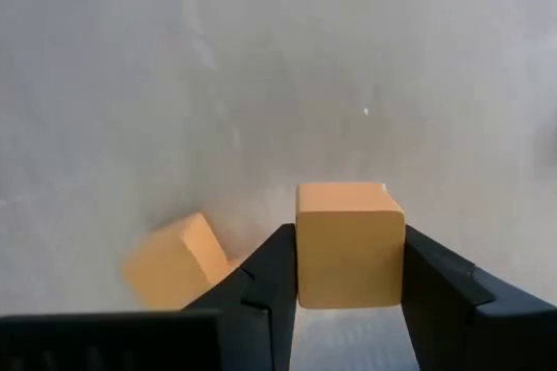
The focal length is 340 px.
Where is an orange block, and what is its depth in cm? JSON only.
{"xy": [349, 215], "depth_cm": 8.5}
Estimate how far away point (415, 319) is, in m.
0.088
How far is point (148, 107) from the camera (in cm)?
15.3
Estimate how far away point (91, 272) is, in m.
0.170
